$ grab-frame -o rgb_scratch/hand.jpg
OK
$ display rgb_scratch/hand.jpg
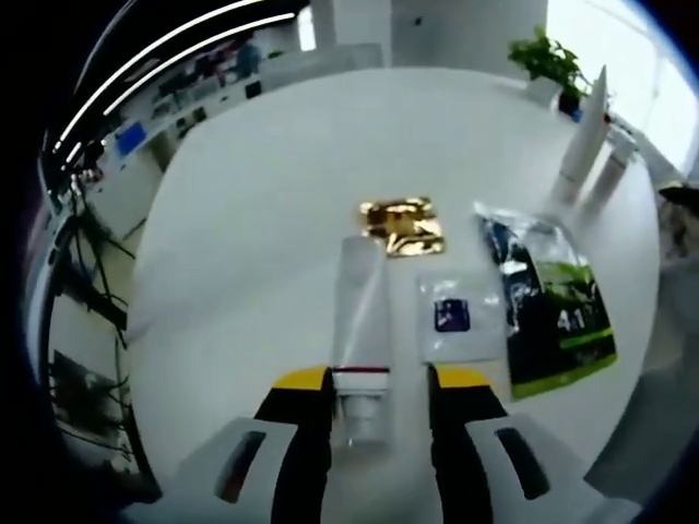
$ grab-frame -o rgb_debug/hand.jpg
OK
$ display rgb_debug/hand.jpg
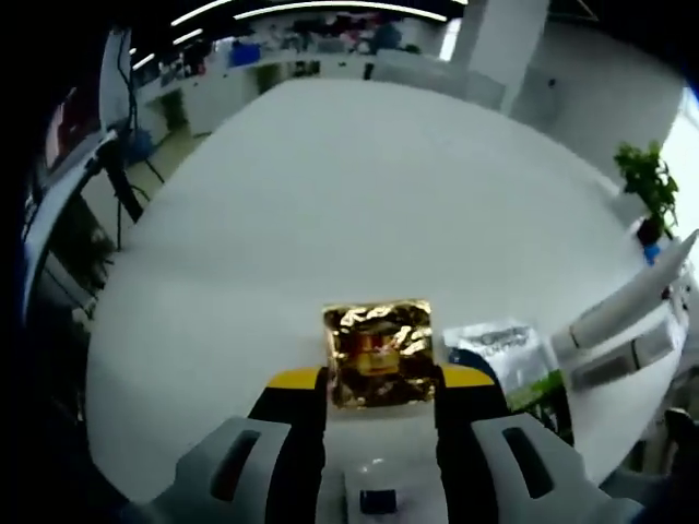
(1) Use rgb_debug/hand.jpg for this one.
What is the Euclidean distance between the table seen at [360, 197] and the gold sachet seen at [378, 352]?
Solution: My estimate is 6.9 inches.
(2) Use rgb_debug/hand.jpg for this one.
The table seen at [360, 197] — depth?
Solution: Depth: 9.7 inches.
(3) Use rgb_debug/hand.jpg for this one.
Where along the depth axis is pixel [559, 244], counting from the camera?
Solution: Somewhere near 10.1 inches.
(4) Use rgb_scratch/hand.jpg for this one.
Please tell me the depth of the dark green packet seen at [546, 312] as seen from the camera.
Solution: Estimated at 5.1 inches.
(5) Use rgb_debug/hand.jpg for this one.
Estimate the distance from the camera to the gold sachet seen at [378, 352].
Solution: Close to 4.9 inches.
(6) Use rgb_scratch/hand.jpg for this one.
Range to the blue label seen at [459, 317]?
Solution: 5.4 inches from the camera.
